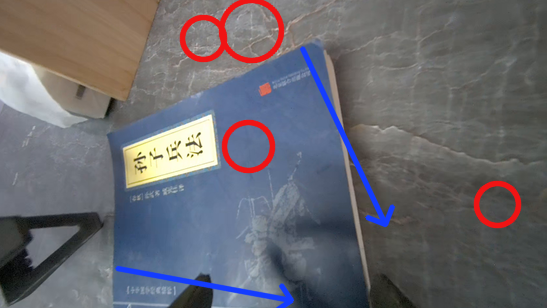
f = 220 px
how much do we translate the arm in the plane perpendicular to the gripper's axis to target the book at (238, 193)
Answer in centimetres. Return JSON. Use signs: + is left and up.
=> {"left_cm": 2.8, "up_cm": 1.6}
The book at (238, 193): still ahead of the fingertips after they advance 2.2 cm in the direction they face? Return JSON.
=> {"estimate": true}
